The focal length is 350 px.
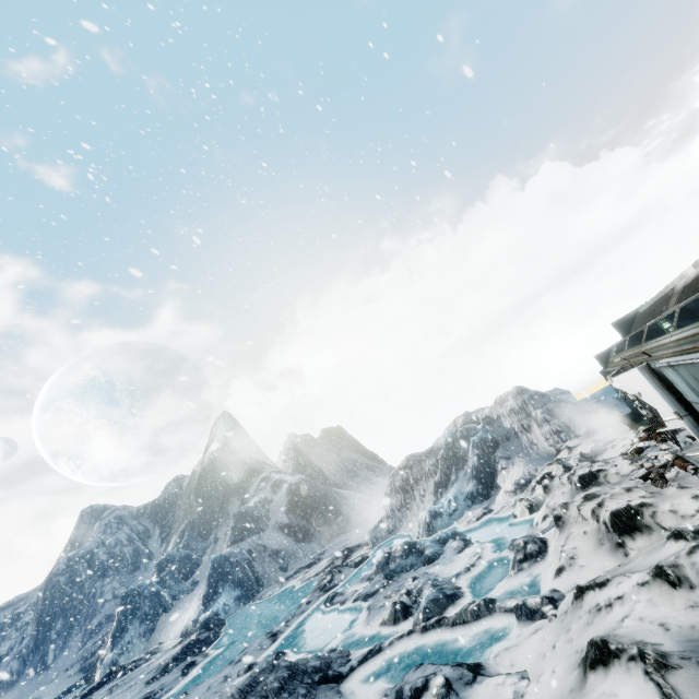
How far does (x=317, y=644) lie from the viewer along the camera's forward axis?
15898 mm

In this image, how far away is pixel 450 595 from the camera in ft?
39.5

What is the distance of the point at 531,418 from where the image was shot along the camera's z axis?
85.0 feet

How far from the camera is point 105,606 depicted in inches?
2655

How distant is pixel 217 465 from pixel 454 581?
6644 centimetres

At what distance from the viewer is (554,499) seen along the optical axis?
1460cm

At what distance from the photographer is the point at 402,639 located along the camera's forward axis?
446 inches

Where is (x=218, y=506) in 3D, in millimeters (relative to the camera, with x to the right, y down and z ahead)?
(-23550, 28280, 63062)

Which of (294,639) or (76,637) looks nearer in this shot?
(294,639)

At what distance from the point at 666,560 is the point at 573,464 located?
12.2 meters

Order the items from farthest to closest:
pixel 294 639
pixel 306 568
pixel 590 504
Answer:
pixel 306 568 > pixel 294 639 > pixel 590 504

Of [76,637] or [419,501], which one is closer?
[419,501]

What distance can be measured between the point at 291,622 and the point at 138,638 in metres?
34.7

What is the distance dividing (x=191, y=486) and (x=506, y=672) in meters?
72.9

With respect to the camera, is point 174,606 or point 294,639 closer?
point 294,639

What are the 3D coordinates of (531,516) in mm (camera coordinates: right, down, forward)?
(8382, 7677, 16109)

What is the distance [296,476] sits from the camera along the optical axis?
62219mm

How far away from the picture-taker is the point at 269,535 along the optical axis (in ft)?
159

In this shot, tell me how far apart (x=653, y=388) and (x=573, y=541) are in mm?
4966

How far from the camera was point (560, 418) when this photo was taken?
24.2 m

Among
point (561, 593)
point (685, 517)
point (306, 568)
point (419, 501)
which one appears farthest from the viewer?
point (306, 568)

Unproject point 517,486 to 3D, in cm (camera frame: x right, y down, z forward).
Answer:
(1013, 828, 2112)

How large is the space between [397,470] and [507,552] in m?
21.4
